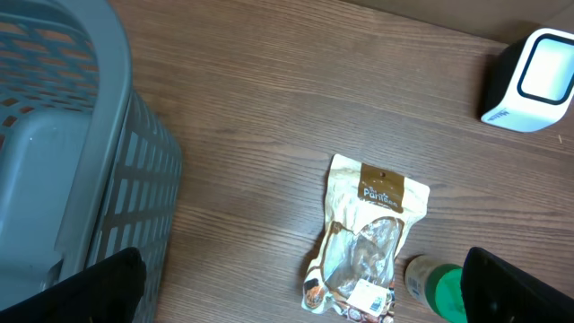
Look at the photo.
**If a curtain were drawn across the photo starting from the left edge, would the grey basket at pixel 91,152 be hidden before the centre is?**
Yes

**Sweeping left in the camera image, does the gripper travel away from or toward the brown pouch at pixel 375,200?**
Away from

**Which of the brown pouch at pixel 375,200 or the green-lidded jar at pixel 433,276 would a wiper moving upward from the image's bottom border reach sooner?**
The green-lidded jar

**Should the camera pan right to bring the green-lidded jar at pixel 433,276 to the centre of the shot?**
Yes

